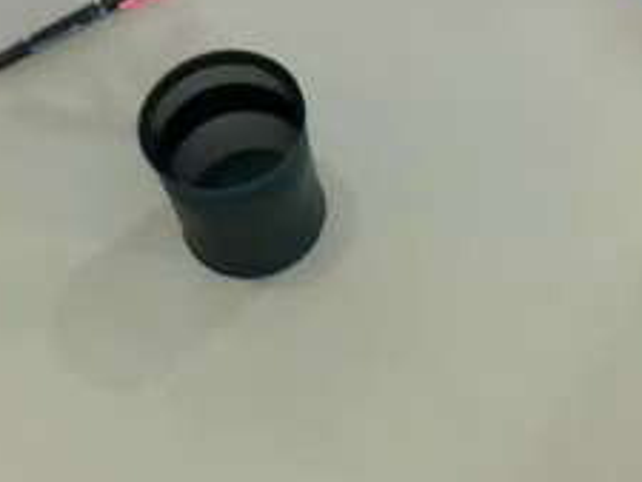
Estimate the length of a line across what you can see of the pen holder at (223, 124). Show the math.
True size ≈ 12.1 cm
Opposite edges: (192, 58), (289, 265)
Size in pixels = √((289 − 192)² + (265 − 58)²) = 229 px
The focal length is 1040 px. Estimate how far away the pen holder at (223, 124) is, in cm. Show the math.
Distance from the camera = focal length × true size ÷ size in pixels = 1040 × 12.1 ÷ 229 = 55.0 cm
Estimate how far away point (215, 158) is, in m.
0.567
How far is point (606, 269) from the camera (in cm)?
53.4
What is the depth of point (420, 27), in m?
0.618
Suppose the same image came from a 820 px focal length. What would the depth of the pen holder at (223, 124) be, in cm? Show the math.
Distance from the camera = focal length × true size ÷ size in pixels = 820 × 12.1 ÷ 229 = 43.3 cm
